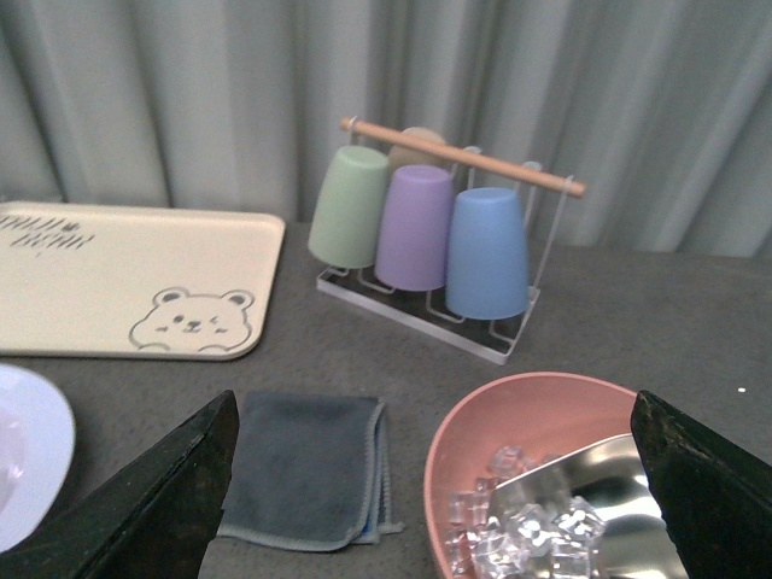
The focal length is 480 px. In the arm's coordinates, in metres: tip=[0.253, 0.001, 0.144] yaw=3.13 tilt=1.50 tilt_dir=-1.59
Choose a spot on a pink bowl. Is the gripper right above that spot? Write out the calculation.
Pink bowl: at (483, 422)
Where the gripper would land: below the image
Offset right in the image ≈ 0.069 m
Offset up in the image ≈ 0.152 m
Image right, in the arm's axes = (cos(yaw), sin(yaw)) = (cos(3.13), sin(3.13)) = (-1.000, 0.012)
Image up, in the arm's axes = (-sin(yaw), cos(yaw)) = (-0.012, -1.000)
Move = offset right × image right + offset up × image up = 0.069 × (-1.000, 0.012) + 0.152 × (-0.012, -1.000) = (-0.071, -0.151) m
Goal = tip + move = (0.253, 0.001) + (-0.071, -0.151) = (0.182, -0.150) m
Distance to move = √((-0.071)² + (-0.151)²) = 0.167 m
Lined up (within 0.02 m)? 0.167 ≥ 0.02, so no
